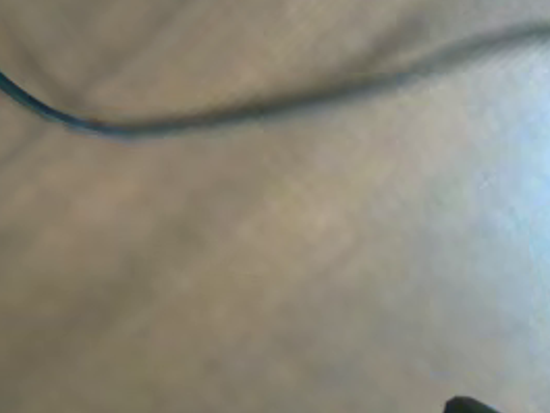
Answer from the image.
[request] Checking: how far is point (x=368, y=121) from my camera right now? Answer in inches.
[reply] Depth: 10.0 in.
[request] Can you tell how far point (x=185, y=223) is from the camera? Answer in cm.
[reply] About 26.0 cm from the camera.
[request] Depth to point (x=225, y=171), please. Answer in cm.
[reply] Its depth is about 25.7 cm.
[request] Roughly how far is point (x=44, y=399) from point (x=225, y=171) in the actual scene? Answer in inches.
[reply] Roughly 4.8 in in a straight line.
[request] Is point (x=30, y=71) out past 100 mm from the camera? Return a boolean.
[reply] true
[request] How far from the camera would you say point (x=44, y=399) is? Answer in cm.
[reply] Close to 27.0 cm.
